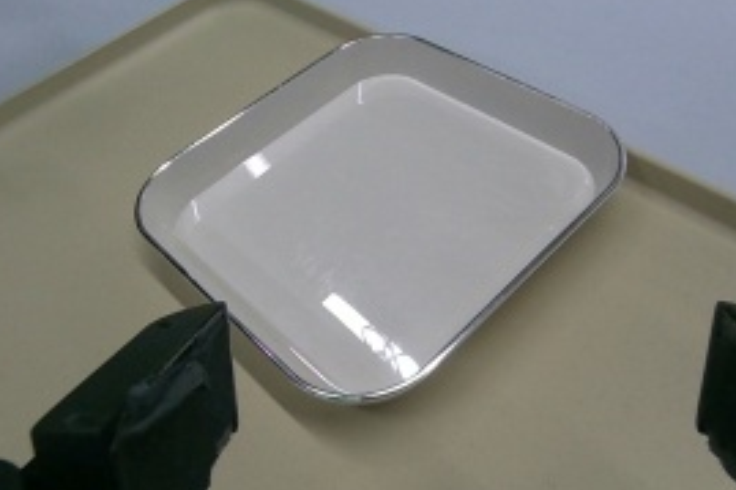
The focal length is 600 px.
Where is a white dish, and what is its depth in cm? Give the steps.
Location: (359, 212)
Endpoints: (239, 324), (495, 73)
Apparent span = √((495 - 239)² + (324 - 73)²) = 359 px
Real span ≈ 15.2 cm
Distance from the camera = focal length · real span / apparent span = 600 · 15.2 / 359 = 25.4 cm
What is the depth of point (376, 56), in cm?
29.6
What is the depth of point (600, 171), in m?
0.232
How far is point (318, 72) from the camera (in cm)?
28.7
